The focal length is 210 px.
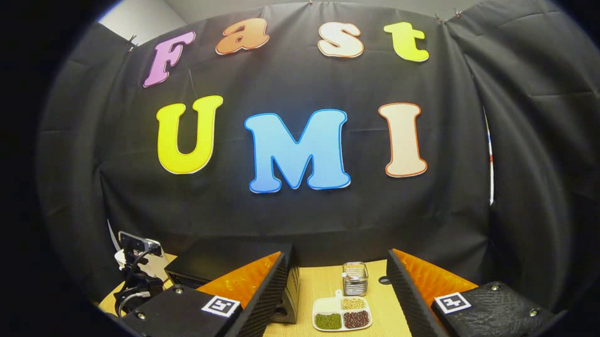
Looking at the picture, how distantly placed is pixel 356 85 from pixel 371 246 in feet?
2.150

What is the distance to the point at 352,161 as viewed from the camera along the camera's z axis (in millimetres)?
629

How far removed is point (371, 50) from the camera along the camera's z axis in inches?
22.79

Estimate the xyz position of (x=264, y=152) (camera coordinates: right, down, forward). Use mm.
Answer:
(-118, -59, 648)

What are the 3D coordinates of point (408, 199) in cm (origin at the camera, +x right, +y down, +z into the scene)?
(37.5, 12.5, 62.3)

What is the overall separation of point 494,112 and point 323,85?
0.658 m

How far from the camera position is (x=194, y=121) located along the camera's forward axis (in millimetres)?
663

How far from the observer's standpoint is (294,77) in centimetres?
61.4

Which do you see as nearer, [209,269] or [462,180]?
[209,269]

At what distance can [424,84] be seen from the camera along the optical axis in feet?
1.876

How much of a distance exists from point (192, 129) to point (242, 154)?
0.786ft

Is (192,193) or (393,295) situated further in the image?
(192,193)

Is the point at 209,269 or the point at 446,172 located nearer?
the point at 209,269

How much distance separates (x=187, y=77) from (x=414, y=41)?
0.925 meters

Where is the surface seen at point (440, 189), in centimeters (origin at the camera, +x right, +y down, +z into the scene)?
(51.0, 8.9, 60.5)

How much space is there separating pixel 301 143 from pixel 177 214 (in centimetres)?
59.5

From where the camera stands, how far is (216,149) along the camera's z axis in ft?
2.182

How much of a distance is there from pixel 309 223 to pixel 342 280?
249 millimetres

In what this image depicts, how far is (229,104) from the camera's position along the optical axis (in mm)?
644

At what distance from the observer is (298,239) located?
26.67 inches

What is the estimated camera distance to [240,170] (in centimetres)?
66.7
